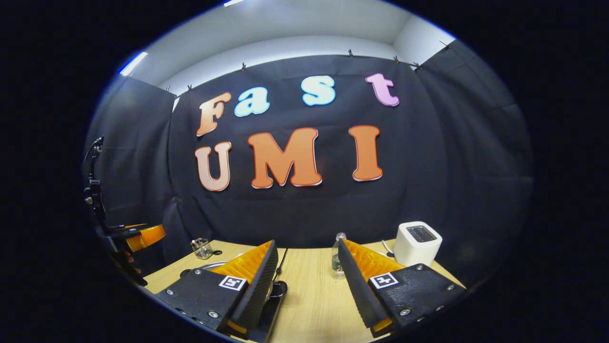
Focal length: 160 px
[request] How far into the scene is the white toaster located at (417, 242), counting from the camera? Tell me briefly.
[reply] 349 mm from the camera.
[request] Does point (416, 145) appear deeper in the image than point (215, 199)?
[reply] no
[request] What depth does the camera see point (388, 174) at? Tell me briefly.
[reply] The camera is 713 mm from point (388, 174).
